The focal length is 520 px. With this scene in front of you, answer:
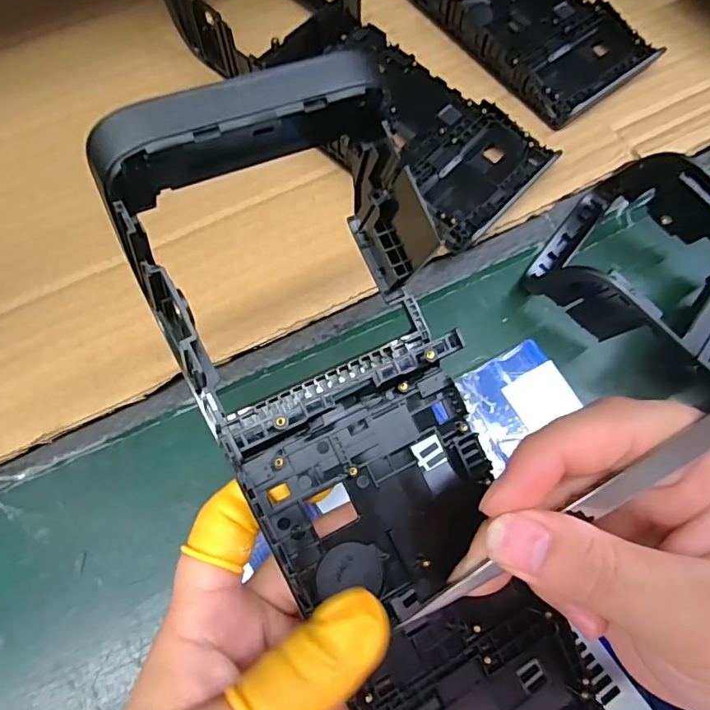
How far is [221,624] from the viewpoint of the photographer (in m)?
0.133

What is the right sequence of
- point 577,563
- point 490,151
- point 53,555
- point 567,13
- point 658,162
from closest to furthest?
point 577,563
point 53,555
point 658,162
point 490,151
point 567,13

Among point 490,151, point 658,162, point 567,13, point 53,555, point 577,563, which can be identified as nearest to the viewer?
point 577,563

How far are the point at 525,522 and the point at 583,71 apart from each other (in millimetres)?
279

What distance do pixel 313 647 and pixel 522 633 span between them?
0.262ft

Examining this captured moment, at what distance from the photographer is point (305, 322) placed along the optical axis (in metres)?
0.254

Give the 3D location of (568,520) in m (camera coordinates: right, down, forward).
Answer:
(0.055, 0.043, 0.128)

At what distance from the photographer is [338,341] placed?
25.8cm

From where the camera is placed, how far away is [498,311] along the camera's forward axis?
0.872 ft

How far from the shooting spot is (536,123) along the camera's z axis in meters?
0.302

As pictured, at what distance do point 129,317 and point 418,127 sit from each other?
0.174 metres

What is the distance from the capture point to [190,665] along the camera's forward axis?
0.404 ft

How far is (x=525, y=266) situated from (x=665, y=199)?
0.070 m

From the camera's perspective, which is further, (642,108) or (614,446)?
(642,108)

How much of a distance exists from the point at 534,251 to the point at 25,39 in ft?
1.027

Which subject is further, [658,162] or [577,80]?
[577,80]

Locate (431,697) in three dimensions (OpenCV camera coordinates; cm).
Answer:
(2.3, 10.5, 14.6)

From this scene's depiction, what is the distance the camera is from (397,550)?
155 millimetres

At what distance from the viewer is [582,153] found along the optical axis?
291mm

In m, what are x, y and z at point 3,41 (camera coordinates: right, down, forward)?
(-0.200, -0.174, 0.329)

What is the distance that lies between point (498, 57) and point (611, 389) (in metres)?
0.188

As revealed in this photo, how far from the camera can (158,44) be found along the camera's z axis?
327 millimetres

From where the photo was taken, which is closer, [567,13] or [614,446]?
[614,446]
